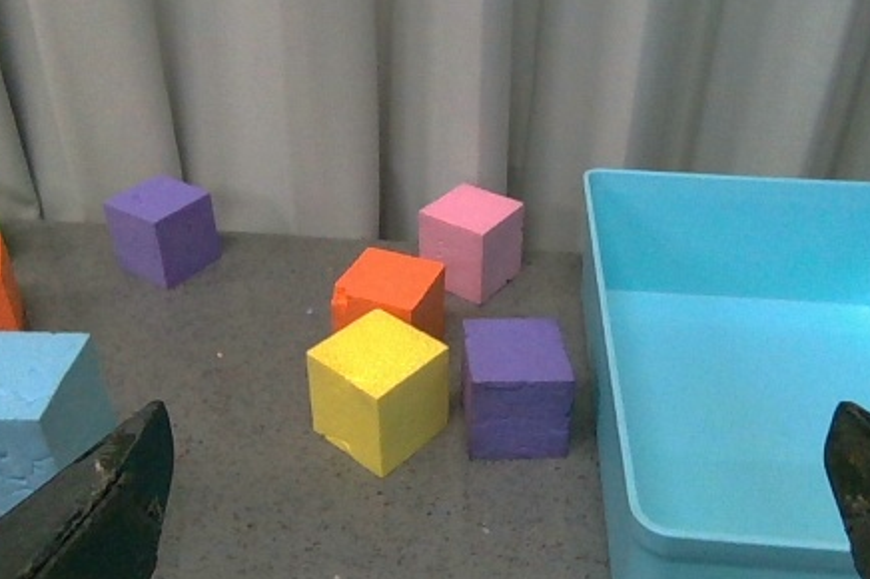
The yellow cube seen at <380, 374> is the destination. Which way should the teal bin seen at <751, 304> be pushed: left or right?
Left.
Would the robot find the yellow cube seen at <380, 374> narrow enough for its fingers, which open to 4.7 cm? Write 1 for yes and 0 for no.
0
